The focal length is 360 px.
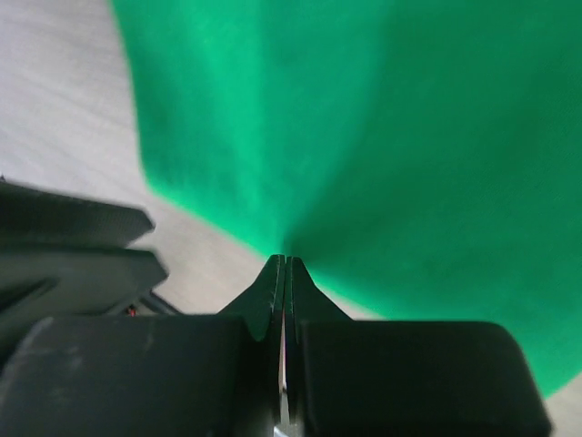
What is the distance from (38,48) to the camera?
0.785ft

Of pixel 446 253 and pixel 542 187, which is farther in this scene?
pixel 446 253

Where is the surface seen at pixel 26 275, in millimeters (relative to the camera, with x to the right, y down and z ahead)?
(-84, 18, 111)

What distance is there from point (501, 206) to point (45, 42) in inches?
10.98

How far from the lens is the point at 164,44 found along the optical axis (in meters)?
0.146

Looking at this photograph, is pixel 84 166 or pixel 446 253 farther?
pixel 84 166

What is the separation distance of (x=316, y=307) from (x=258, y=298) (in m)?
0.016

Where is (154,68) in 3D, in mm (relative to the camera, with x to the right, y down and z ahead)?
(-61, -66, 155)

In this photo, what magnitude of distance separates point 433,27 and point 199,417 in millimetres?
104

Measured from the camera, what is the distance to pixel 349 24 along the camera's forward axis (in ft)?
0.340

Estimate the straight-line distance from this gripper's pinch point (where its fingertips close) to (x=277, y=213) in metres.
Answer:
0.020

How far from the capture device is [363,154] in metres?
0.121

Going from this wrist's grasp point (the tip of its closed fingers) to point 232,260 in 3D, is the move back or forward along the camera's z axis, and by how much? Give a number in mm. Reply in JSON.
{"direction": "forward", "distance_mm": 104}

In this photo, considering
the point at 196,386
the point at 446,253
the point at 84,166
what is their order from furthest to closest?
the point at 84,166
the point at 446,253
the point at 196,386

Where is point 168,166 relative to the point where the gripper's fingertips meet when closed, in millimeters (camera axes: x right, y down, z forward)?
(-59, -44, 29)

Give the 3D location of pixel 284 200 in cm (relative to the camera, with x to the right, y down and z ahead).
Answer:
(-0.3, -0.7, 14.7)

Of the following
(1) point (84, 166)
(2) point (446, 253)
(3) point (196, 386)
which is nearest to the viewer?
(3) point (196, 386)

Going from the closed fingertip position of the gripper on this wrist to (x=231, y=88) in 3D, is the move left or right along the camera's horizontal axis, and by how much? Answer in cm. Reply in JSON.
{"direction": "left", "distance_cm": 2.1}

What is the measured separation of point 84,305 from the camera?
125 millimetres

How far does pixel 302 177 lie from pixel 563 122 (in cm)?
8.1

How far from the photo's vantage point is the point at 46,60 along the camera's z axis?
9.56 inches

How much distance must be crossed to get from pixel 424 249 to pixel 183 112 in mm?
116

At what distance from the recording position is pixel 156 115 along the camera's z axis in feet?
0.548

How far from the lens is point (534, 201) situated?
10.3 centimetres

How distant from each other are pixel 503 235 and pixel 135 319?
0.113 meters

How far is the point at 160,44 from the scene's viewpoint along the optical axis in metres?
0.147

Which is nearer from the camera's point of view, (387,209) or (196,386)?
(196,386)
